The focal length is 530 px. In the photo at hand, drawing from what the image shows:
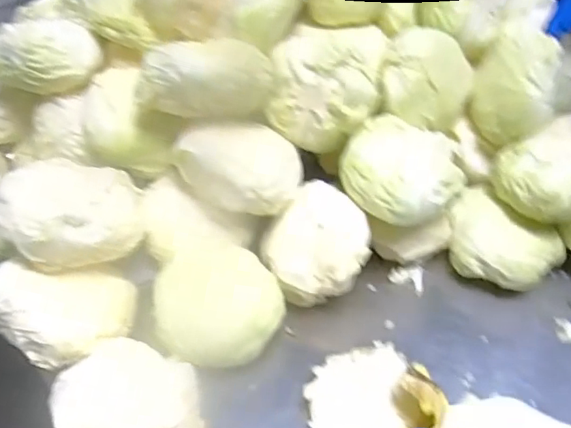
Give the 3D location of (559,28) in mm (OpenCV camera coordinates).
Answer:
(367, -249, 715)

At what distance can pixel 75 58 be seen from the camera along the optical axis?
0.715 metres

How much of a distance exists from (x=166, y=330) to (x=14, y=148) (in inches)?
15.92

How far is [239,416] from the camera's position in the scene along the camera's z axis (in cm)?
58.5

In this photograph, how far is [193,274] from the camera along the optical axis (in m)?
0.605

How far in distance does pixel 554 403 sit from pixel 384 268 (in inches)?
10.11

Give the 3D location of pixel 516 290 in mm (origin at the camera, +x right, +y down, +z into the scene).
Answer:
(294, 98, 678)

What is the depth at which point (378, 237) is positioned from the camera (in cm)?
69.3

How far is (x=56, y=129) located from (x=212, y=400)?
414 millimetres

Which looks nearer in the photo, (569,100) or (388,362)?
(388,362)

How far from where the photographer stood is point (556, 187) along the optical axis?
61.8 cm

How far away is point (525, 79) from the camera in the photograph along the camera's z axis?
66.6cm

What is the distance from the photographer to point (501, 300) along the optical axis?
703 mm

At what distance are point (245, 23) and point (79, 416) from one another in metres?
0.464

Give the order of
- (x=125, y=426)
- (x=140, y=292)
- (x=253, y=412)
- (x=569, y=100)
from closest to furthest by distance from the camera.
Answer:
(x=125, y=426)
(x=253, y=412)
(x=140, y=292)
(x=569, y=100)

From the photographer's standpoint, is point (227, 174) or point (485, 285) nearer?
point (227, 174)

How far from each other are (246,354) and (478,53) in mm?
512

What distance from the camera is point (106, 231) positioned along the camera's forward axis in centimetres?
58.1

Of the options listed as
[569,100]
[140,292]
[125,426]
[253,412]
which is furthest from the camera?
[569,100]

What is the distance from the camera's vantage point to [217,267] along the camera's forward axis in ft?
1.960

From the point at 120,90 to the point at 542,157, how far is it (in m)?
0.536

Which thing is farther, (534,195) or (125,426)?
(534,195)

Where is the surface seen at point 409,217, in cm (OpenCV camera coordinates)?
(15.1, 0.5, 64.4)
